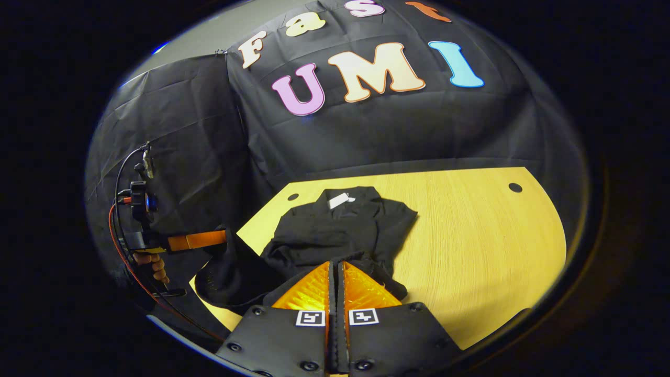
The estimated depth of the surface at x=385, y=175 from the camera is 25.0in.
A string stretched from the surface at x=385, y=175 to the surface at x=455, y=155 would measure 14.7in.
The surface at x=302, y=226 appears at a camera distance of 20.0in.
